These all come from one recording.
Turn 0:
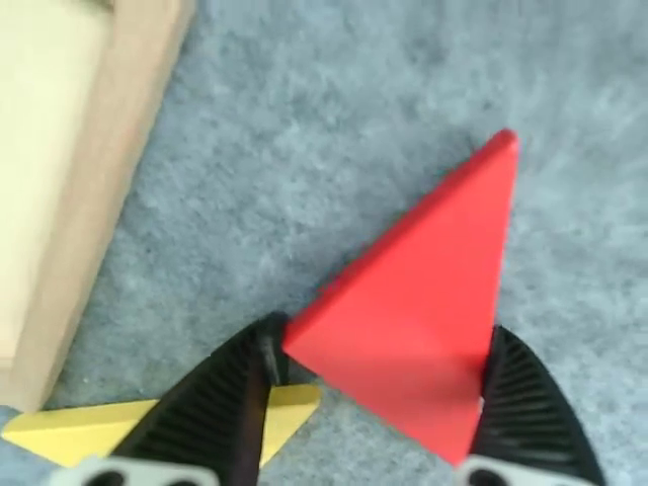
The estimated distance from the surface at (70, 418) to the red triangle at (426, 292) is 10.6 cm.
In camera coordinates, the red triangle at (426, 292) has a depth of 9.6 cm.
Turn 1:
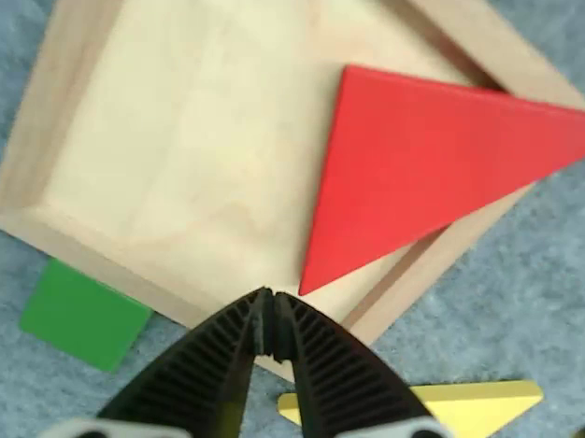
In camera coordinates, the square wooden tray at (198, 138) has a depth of 11.6 cm.
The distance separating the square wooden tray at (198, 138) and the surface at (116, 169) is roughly 2.6 cm.
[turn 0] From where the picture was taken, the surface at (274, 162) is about 9.8 cm away.
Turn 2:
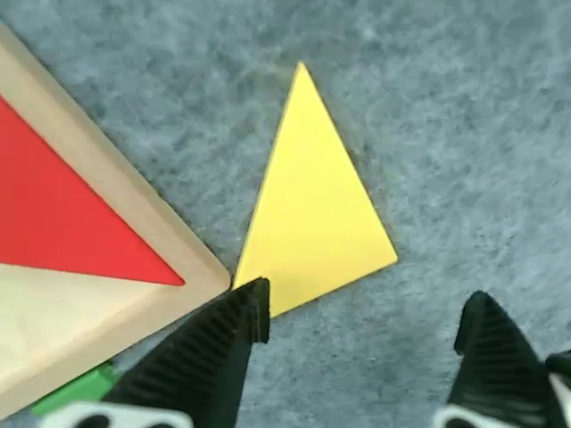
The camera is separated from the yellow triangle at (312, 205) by 12.1 cm.
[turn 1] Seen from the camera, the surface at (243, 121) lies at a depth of 11.3 cm.
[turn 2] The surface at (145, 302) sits 13.5 cm from the camera.
